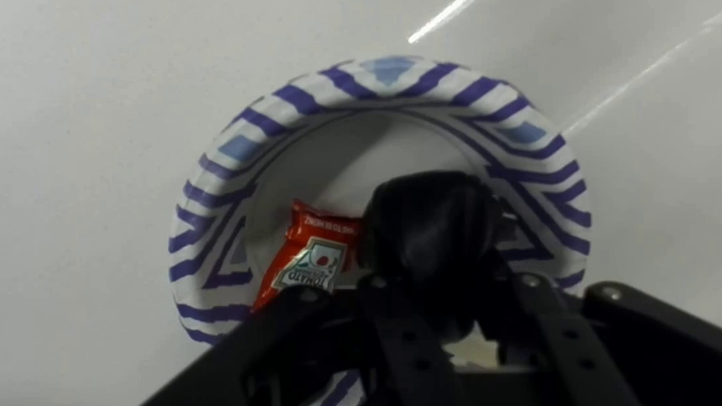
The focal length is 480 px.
[request] i need the depth for the white plate at pixel <348, 159>
Options: 0.488 meters | 0.233 meters
[reply] 0.233 meters
[request] Range to the spot at pixel <596, 6>?
Options: 0.790 meters | 0.517 meters | 0.222 meters | 0.339 meters
[reply] 0.222 meters
[request] Along the viewing direction, how far away is the red ketchup packet at pixel <318, 251>?
Options: 0.404 meters | 0.188 meters
[reply] 0.188 meters
[request] Say the depth of the spot at pixel <126, 136>.
Options: 0.224 meters | 0.486 meters | 1.053 meters
[reply] 0.224 meters
[request] How far does the camera sit from the spot at pixel <56, 66>?
Options: 0.215 meters | 0.440 meters
[reply] 0.215 meters
[request] Is the spot at pixel <149, 300> less than 0.2 meters away from where the picture was taken?
Options: No | Yes
[reply] No
[request] From this vantage point, how far off is the spot at pixel <131, 241>?
Options: 0.238 meters | 0.121 meters
[reply] 0.238 meters
